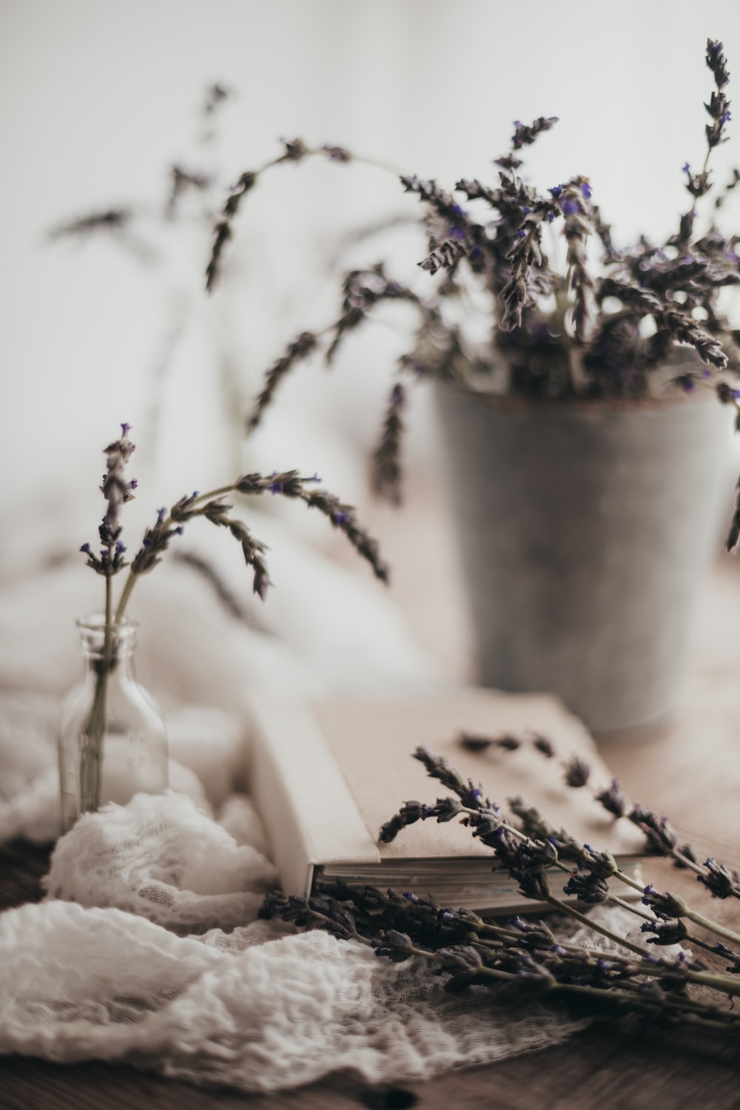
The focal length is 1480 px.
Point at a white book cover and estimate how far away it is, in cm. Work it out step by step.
Pixel: (380, 772)
Edge pixels: (251, 786), (637, 829)
Span in the image = sqrt((637 - 251)**2 + (829 - 786)**2) = 388 px
True span ~ 16.6 cm
Depth = focal length * true span / span in the image = 1480 * 16.6 / 388 = 63.3 cm
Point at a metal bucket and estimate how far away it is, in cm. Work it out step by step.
Pixel: (586, 541)
Edge pixels: (573, 404), (602, 730)
Span in the image = sqrt((602 - 573)**2 + (730 - 404)**2) = 327 px
True span ~ 16.6 cm
Depth = focal length * true span / span in the image = 1480 * 16.6 / 327 = 75.1 cm
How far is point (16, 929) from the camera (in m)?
0.548
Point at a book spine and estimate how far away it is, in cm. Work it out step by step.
Pixel: (303, 796)
Edge pixels: (270, 698), (325, 863)
Span in the image = sqrt((325 - 270)**2 + (863 - 698)**2) = 174 px
True span ~ 7.2 cm
Depth = focal length * true span / span in the image = 1480 * 7.2 / 174 = 61.2 cm
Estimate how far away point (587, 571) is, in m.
0.746
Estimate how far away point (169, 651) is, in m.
0.755
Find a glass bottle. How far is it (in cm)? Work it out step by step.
Pixel: (108, 727)
Edge pixels: (101, 805), (112, 625)
Span in the image = sqrt((112 - 101)**2 + (805 - 625)**2) = 180 px
True span ~ 7.4 cm
Depth = focal length * true span / span in the image = 1480 * 7.4 / 180 = 60.8 cm
